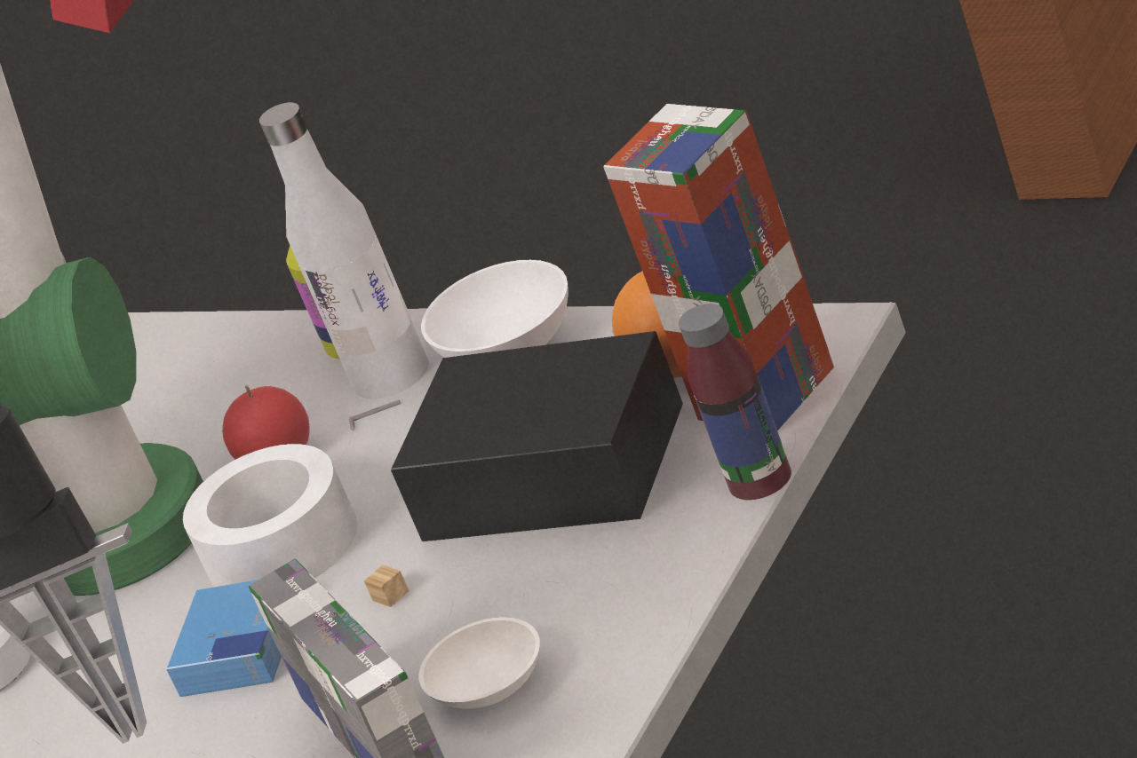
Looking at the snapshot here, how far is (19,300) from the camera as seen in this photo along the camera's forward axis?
2319 millimetres

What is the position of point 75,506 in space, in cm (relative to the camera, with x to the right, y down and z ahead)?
(-29.3, 7.6, 202.2)

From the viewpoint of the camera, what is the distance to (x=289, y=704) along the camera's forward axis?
7.280 ft

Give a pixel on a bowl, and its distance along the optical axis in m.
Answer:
[481, 663], 2.180 m

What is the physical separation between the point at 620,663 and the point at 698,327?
22.2cm

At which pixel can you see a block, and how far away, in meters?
(386, 586), 2.265 meters

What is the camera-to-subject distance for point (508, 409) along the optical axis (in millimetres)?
2303

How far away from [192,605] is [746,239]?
45.1cm

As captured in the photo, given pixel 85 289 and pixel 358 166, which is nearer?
pixel 85 289

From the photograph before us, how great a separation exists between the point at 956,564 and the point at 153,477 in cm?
105.7

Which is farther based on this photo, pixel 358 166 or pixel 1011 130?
pixel 358 166

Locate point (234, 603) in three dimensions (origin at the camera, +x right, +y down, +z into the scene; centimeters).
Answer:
(-22.5, 15.1, 228.9)

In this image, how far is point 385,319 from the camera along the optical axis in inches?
97.06

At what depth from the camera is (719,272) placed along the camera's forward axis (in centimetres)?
222.4

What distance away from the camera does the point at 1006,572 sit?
10.515 ft

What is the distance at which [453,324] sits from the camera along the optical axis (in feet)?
8.242

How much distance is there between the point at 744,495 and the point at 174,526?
426 mm

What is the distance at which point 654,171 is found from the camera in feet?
7.213

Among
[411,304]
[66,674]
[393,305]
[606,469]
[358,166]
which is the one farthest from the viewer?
[358,166]
